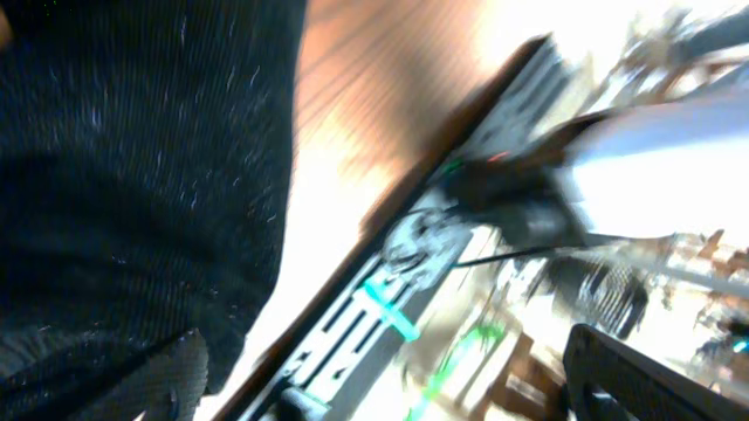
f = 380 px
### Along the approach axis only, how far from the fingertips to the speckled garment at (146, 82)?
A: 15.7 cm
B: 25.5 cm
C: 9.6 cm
A

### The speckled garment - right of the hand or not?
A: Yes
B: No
B

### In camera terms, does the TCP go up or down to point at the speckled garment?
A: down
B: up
B

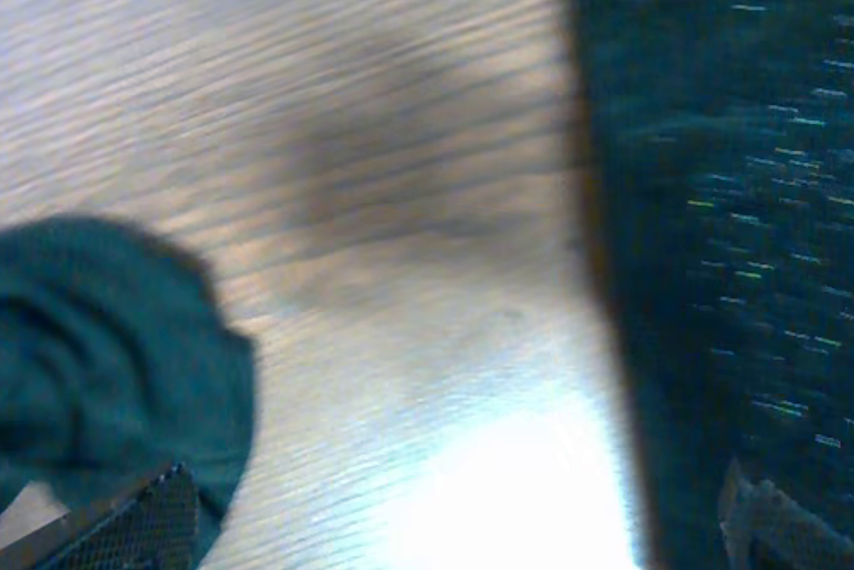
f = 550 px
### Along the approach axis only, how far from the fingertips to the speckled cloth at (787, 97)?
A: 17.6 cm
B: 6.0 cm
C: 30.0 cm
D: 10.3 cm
A

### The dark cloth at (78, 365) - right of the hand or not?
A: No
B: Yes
A

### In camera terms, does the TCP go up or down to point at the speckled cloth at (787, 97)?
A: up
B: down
A

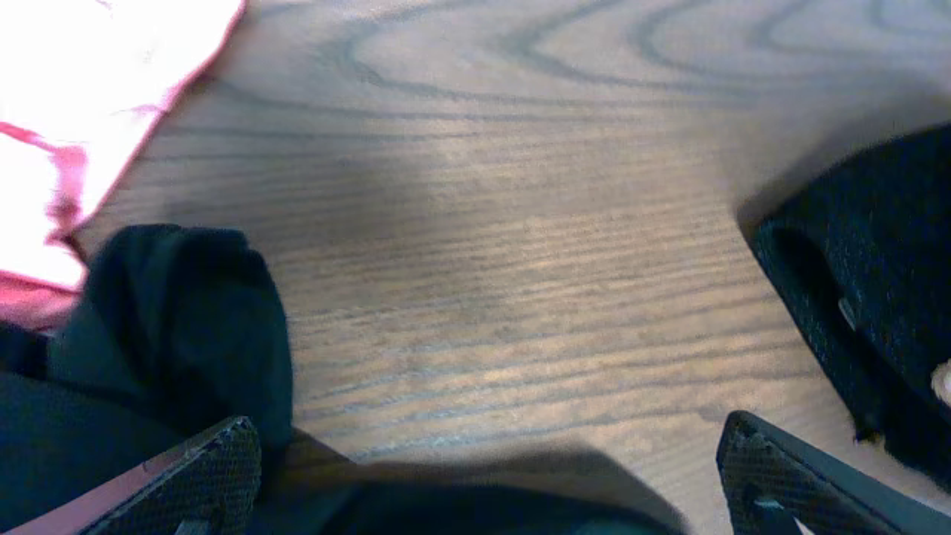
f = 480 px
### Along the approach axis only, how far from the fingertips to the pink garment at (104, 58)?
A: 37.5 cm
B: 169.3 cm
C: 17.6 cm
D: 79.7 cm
C

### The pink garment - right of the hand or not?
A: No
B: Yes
A

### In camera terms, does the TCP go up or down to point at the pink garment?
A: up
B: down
A

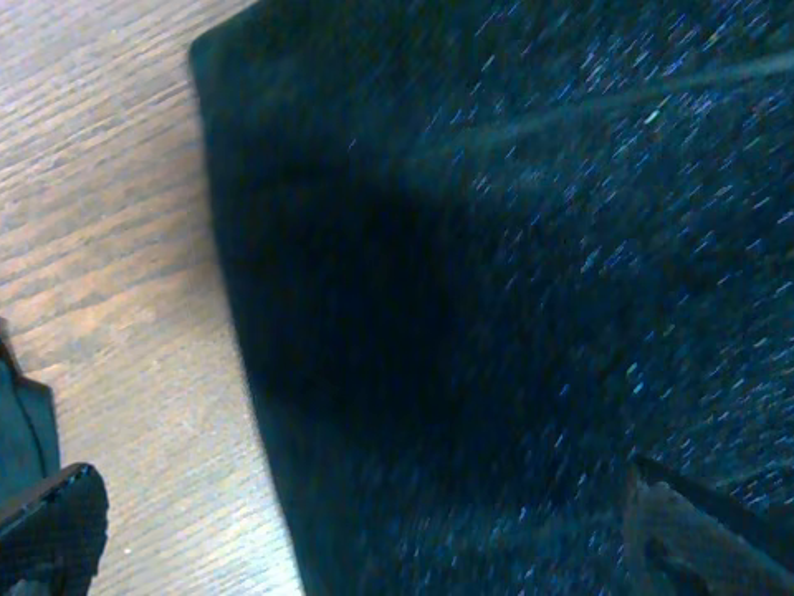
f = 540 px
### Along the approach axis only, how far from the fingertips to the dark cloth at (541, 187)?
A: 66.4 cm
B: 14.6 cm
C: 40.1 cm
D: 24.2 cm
B

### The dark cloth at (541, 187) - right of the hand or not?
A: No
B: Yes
B

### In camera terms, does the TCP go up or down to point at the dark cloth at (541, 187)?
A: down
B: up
B

